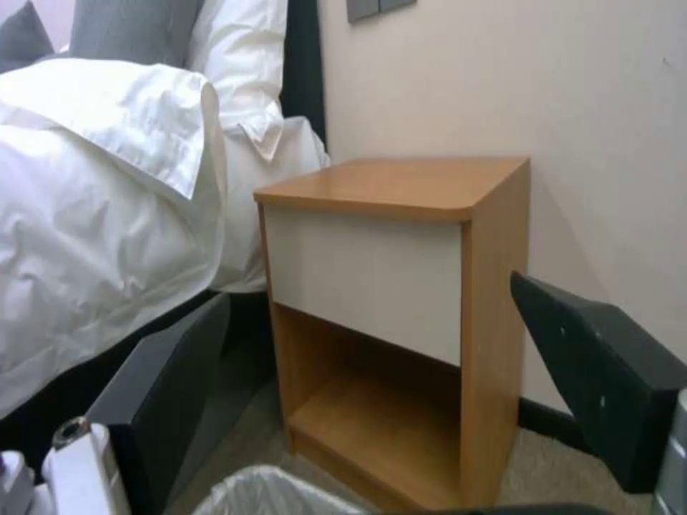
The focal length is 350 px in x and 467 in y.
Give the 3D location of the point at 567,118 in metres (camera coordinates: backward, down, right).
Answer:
(-0.607, -0.186, 0.395)

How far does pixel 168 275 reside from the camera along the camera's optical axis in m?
0.519

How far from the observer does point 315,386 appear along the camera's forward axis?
817 mm

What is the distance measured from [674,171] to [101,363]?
927mm

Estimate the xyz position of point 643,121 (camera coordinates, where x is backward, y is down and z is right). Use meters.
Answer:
(-0.547, -0.165, 0.479)

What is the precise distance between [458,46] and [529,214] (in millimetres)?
288

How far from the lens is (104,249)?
0.464 meters

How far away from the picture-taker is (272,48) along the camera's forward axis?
0.790m

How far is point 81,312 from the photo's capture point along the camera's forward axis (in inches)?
17.95

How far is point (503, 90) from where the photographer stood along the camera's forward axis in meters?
0.659

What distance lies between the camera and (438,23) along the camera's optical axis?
70.3 centimetres

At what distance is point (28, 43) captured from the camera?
1.156 m

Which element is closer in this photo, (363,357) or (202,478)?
(202,478)

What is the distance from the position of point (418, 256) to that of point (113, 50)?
2.000 feet

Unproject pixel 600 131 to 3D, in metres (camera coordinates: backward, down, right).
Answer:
(-0.583, -0.162, 0.436)

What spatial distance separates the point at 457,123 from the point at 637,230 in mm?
346

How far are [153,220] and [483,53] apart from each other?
62.3cm

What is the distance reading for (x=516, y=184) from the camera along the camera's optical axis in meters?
0.574

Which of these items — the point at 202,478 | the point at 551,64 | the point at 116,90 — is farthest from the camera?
the point at 202,478

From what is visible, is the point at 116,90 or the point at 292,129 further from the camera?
the point at 292,129

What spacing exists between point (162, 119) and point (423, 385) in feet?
2.136

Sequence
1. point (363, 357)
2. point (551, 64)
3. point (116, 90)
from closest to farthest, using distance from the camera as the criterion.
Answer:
point (116, 90) < point (551, 64) < point (363, 357)

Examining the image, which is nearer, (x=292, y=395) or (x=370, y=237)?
(x=370, y=237)
